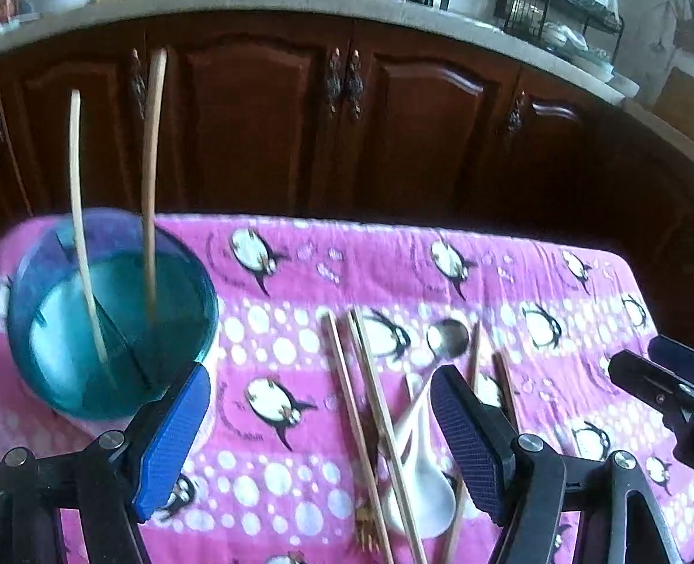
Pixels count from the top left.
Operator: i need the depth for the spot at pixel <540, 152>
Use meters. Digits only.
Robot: 0.814
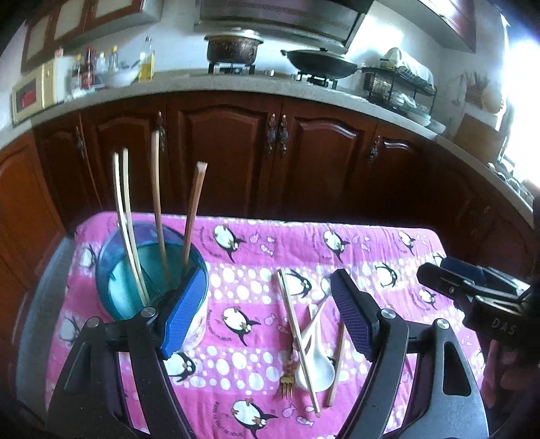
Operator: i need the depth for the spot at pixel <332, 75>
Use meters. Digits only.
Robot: 0.727
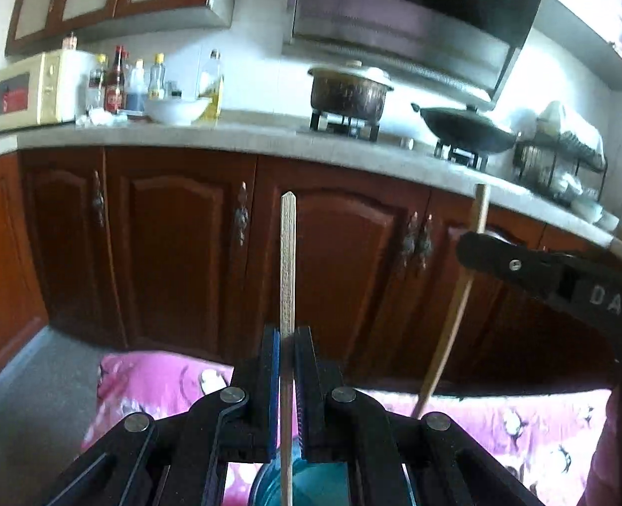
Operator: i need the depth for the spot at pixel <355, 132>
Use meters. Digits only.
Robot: 0.852
